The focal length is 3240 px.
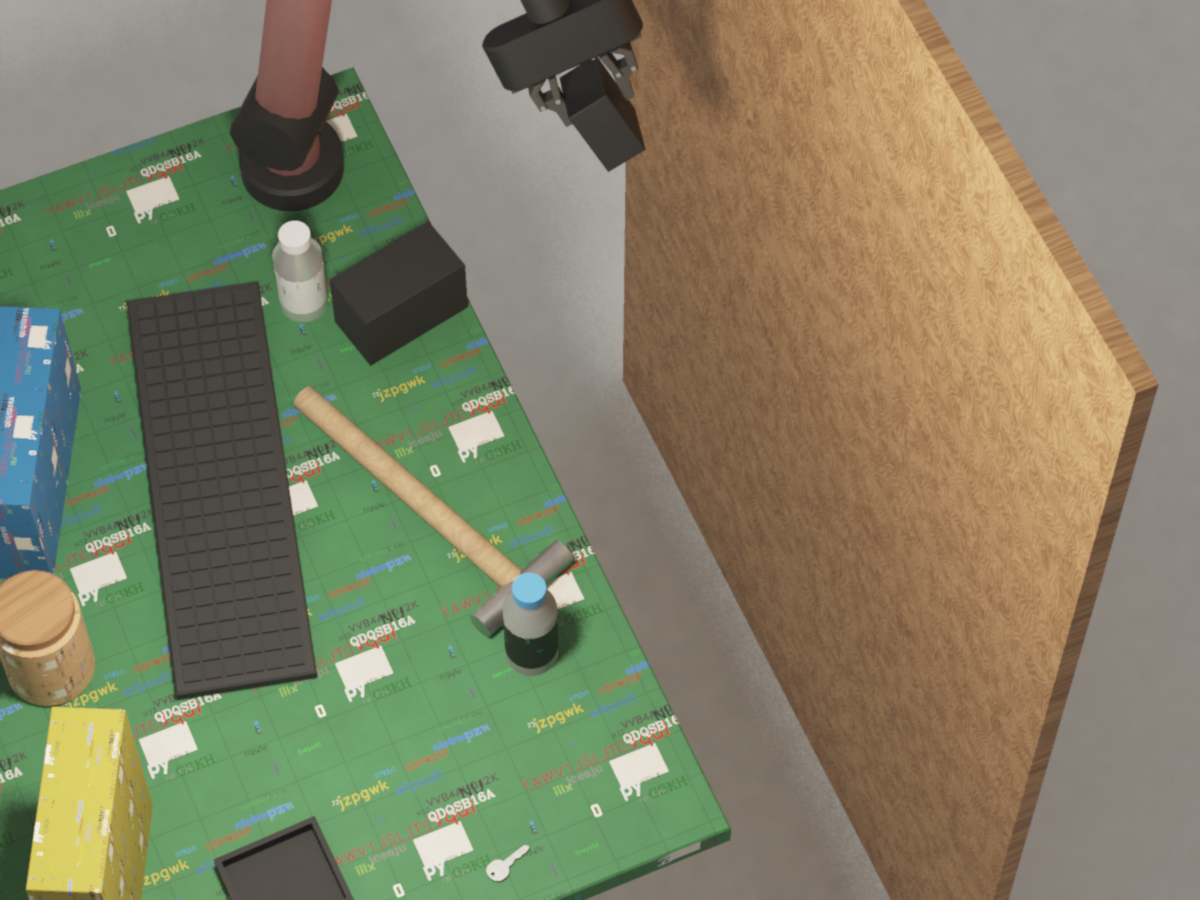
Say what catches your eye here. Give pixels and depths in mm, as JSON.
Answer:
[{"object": "box", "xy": [602, 114], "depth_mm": 2935}]

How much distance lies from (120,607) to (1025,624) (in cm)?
83.7

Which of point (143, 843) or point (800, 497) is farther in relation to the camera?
point (800, 497)

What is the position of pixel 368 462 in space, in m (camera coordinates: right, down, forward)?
(-0.220, 0.012, 3.075)

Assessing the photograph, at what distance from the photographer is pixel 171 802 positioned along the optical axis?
292.3cm

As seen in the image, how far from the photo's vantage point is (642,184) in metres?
3.681

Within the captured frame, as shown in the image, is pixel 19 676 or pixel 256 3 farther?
pixel 256 3

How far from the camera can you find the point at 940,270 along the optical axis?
9.215 feet

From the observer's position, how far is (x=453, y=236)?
13.936 feet

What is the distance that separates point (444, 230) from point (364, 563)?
127.1cm

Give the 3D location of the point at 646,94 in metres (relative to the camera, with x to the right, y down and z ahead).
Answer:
(0.051, -0.386, 3.524)

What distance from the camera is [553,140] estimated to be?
432.4cm

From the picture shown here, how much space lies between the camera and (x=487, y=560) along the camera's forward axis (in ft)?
9.906

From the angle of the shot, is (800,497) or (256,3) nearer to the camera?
(800,497)

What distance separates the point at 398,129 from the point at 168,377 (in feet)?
4.158

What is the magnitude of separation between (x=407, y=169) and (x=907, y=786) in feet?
4.001

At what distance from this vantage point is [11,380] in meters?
2.972

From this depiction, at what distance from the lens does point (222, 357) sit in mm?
3141
